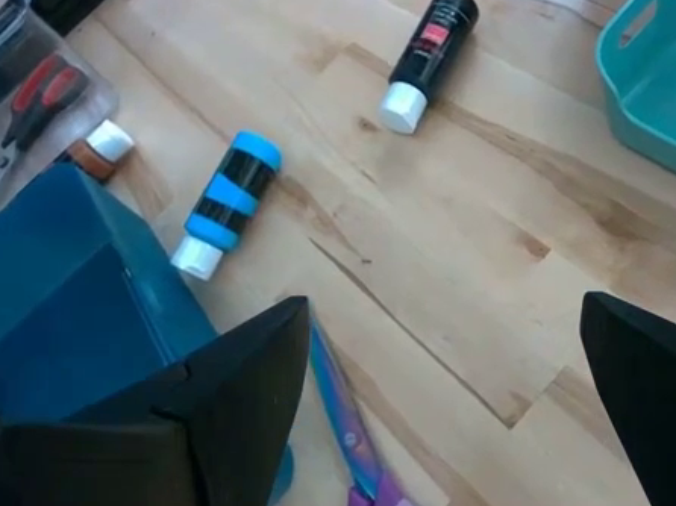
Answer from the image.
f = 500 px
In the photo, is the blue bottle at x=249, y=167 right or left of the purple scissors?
left

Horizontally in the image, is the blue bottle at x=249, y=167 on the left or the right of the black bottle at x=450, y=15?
left

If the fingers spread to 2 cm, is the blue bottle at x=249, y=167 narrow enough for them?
no

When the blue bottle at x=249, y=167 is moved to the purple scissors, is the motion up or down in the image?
down

